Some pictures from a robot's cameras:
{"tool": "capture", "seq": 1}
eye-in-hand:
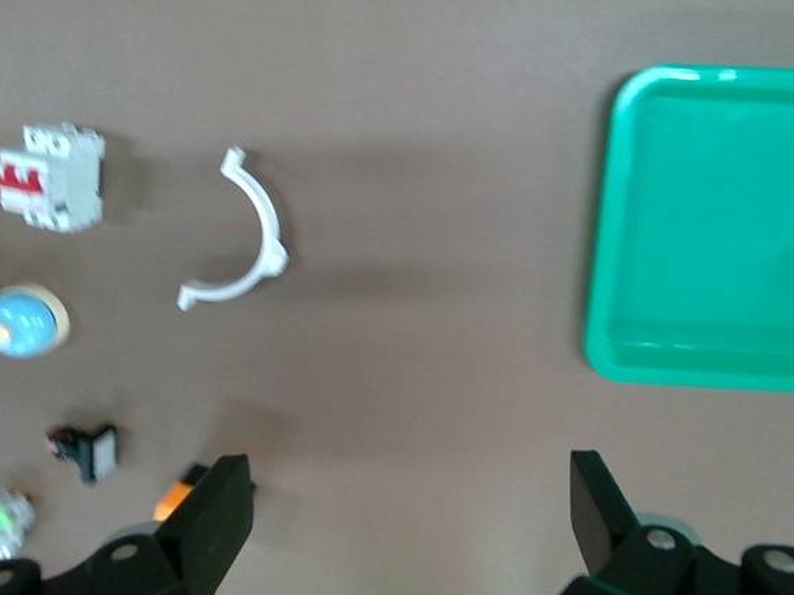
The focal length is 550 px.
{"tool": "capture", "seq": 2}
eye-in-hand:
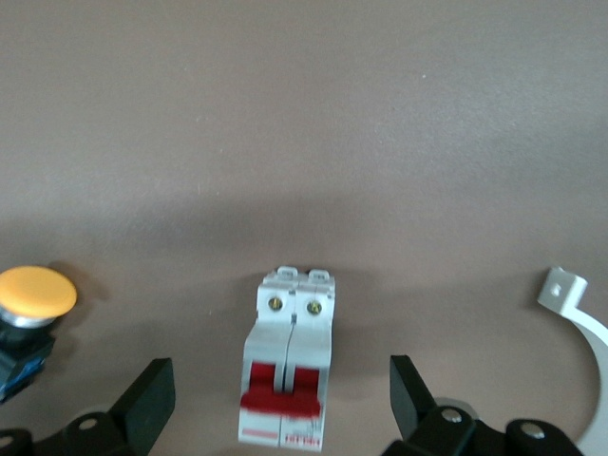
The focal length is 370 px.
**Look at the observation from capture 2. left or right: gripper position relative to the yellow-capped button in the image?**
Right.

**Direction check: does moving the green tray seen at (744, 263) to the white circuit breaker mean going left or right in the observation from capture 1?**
Left.

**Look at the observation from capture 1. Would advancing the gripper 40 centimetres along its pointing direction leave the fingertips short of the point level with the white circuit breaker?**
No.

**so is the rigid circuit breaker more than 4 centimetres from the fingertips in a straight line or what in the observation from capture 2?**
No.

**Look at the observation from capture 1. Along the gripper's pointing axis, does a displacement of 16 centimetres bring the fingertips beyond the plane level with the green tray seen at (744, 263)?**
No.

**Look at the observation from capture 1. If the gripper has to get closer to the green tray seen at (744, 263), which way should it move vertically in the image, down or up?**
Up.

